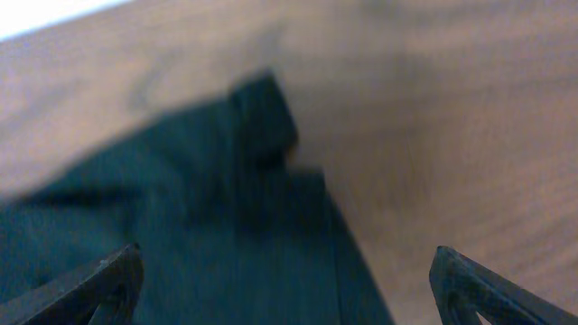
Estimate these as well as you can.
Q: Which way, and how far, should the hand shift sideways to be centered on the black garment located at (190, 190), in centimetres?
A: From here, 5.9 centimetres to the left.
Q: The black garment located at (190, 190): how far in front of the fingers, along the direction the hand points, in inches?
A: 3.2 inches forward.
